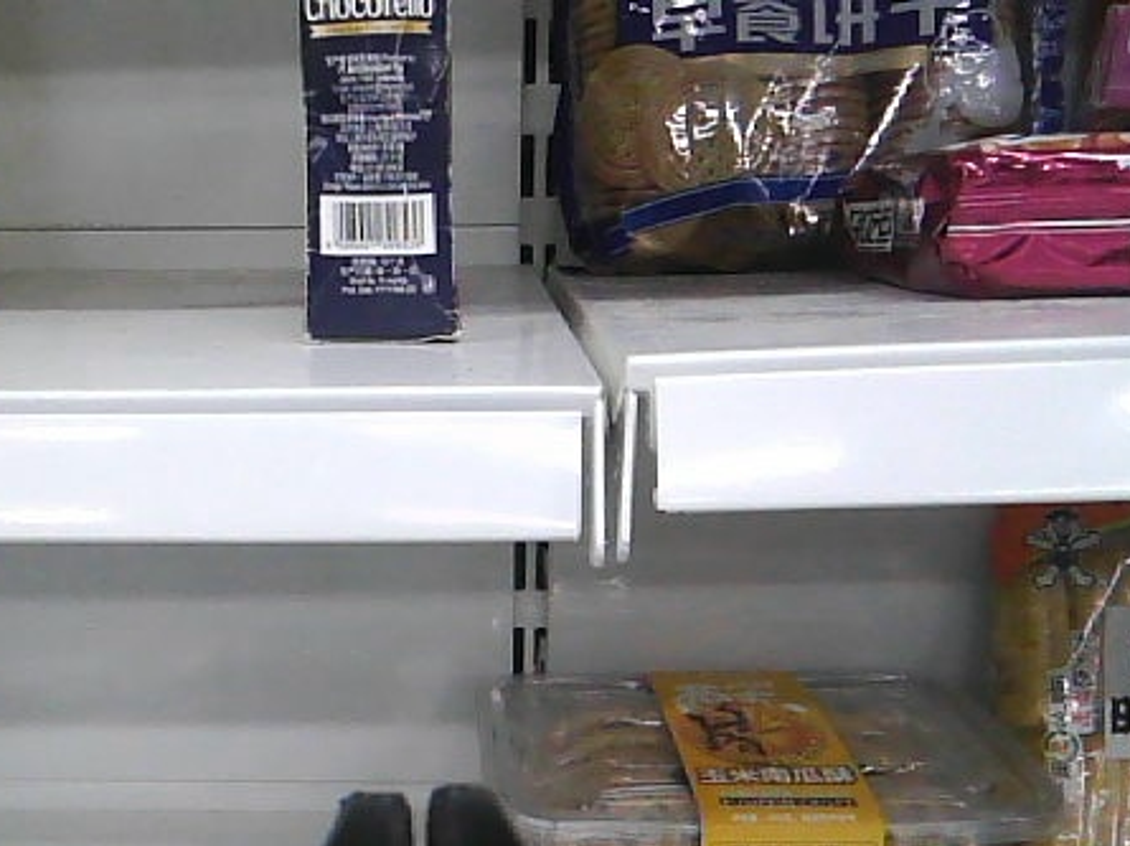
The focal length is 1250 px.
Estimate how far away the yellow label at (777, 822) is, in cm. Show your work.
Physical size ≈ 7.4 cm
Edge pixels: (701, 831), (882, 810)
Size in pixels = √((882 - 701)² + (831 - 810)²) = 182 px
Depth = focal length · physical size / size in pixels = 1250 · 7.4 / 182 = 50.8 cm
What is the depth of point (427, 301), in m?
0.344
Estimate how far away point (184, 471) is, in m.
0.277
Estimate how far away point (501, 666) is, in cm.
66.9
